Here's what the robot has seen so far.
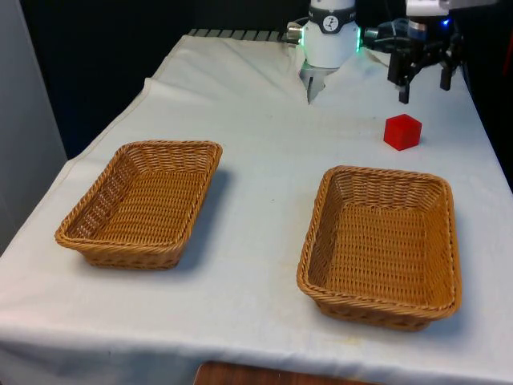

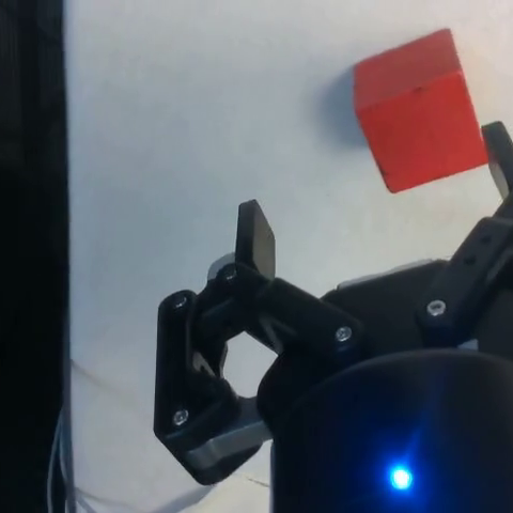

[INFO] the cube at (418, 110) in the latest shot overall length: 7 centimeters
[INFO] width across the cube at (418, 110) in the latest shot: 5 centimeters
